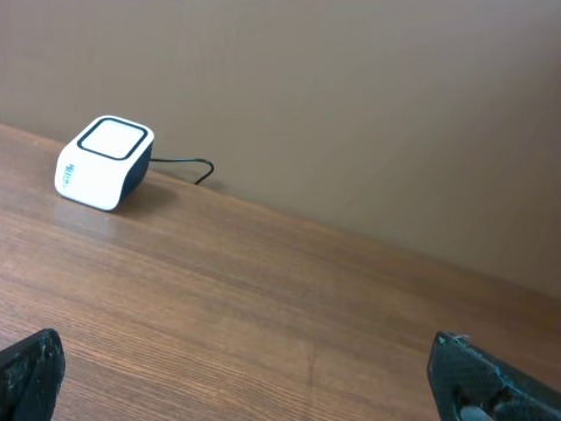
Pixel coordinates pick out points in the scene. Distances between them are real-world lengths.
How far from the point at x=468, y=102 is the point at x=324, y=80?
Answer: 21.1 centimetres
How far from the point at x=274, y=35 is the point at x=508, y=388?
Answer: 55.7 centimetres
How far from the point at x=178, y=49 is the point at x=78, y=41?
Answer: 16.0 centimetres
